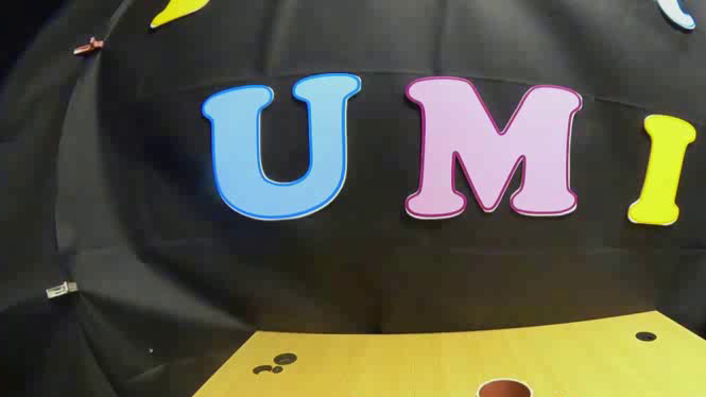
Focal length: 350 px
- How far is the wooden desktop at (414,374) to pixel (608,285)? A rough figure will do.
- 51 centimetres
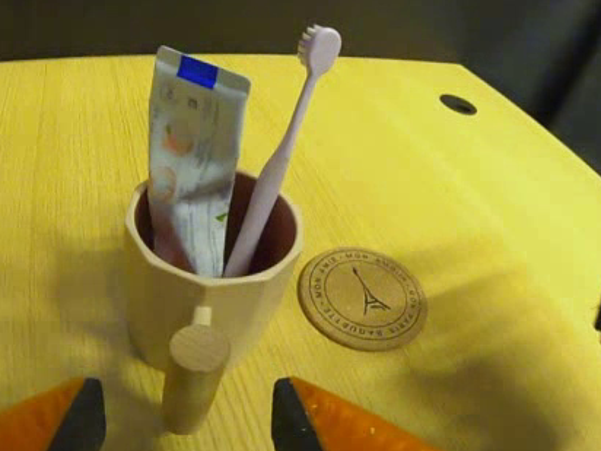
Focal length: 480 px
- How far is the coaster at (362,299) to pixel (514,308)? A rough figure will do.
- 13 centimetres
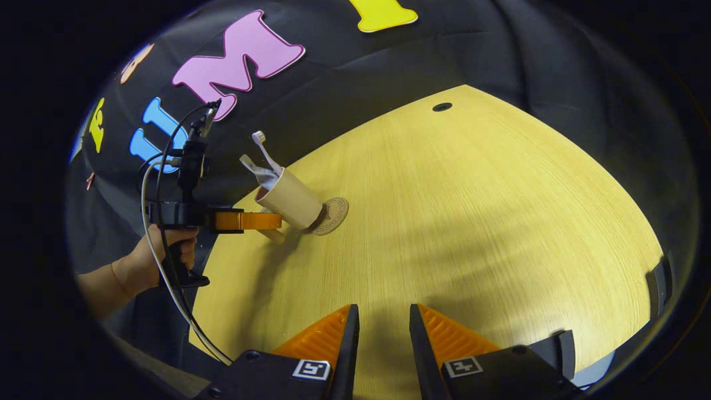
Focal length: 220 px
- How far is pixel (472,181) to the cup at (292,198)? A rough figure will do.
- 28 centimetres
